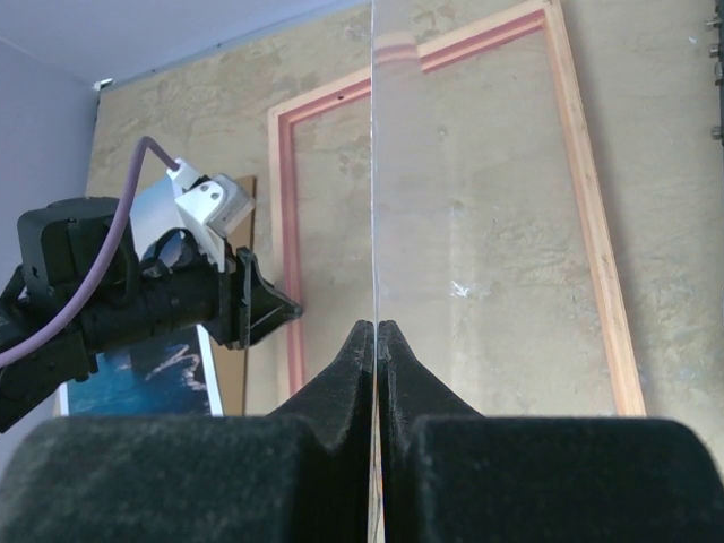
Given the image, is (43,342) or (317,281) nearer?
(43,342)

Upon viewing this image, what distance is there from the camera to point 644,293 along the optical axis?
37.9cm

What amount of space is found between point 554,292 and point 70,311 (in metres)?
0.370

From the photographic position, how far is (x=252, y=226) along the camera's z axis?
23.45 inches

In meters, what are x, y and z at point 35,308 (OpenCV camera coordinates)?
(-0.235, 0.027, 0.360)

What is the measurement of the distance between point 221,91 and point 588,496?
721mm

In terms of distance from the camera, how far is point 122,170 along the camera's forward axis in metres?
0.750

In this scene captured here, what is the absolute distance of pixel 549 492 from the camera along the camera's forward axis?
30 millimetres

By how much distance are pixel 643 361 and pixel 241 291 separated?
337mm

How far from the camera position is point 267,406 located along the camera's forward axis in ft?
1.763

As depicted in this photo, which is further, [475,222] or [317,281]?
[317,281]

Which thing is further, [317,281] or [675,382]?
[317,281]

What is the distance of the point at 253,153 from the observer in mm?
619

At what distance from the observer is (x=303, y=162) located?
1.889 feet

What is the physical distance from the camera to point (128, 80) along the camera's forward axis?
2.578ft

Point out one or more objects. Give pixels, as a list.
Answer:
- clear pane [372,170]

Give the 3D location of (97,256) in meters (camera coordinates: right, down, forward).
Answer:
(-0.184, -0.011, 0.349)
